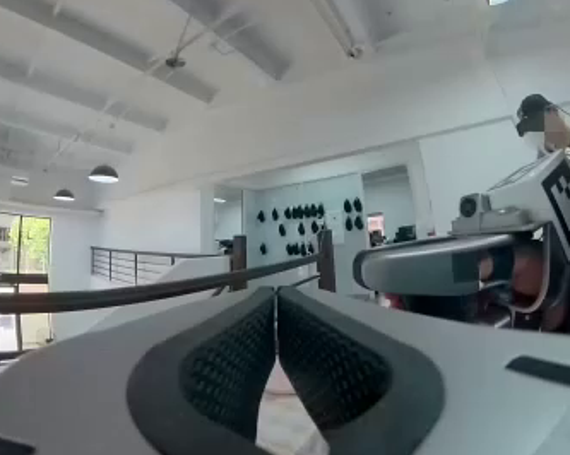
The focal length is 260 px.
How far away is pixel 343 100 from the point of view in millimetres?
2976

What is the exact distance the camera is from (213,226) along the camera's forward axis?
195.86 inches

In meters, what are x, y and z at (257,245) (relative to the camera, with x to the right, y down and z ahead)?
(-0.629, 0.424, 6.067)

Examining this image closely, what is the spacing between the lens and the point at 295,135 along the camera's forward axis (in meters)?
3.356

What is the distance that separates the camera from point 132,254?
18.868 feet

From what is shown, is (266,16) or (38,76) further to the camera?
(38,76)

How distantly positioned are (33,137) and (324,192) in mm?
6780

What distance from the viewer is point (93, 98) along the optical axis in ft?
11.568

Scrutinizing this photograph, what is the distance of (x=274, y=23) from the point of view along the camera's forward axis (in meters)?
2.417

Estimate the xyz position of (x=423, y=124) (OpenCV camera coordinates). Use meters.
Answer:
(1.541, -1.071, 2.496)

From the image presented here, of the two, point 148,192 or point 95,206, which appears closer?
point 148,192

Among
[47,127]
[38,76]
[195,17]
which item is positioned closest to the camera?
[195,17]

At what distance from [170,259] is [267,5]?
15.453 ft

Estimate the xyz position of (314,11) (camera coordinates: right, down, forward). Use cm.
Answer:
(35.4, -236.6, 222.1)

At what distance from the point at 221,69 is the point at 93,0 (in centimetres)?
201.0

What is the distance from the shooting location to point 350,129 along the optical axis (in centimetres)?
294.5

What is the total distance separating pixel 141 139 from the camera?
5.395m

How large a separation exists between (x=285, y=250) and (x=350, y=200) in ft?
5.849

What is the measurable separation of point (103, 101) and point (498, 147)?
233.05 inches

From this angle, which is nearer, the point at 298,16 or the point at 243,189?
the point at 298,16

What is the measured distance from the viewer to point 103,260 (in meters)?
6.652

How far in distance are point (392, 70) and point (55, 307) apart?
141.79 inches

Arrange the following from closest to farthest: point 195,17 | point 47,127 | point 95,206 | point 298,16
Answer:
point 195,17 → point 298,16 → point 47,127 → point 95,206
